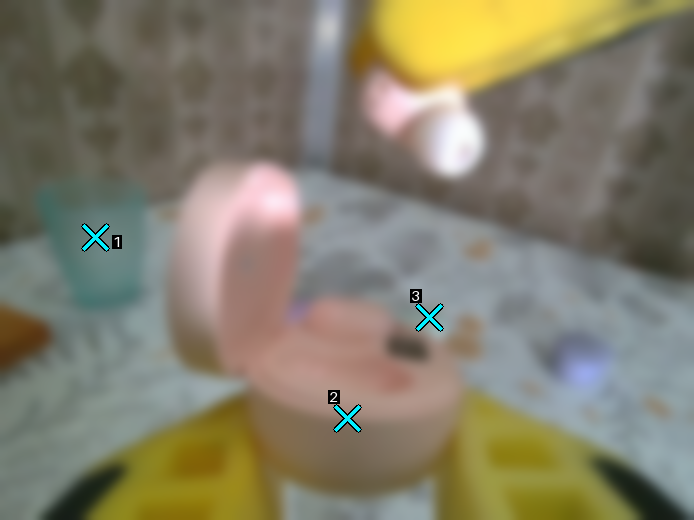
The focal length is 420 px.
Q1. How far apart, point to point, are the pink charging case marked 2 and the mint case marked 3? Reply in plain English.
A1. About 12.7 inches apart.

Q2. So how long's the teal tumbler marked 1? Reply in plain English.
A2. It's about 4.5 inches long.

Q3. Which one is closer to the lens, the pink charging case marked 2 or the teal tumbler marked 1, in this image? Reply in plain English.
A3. The pink charging case is closest.

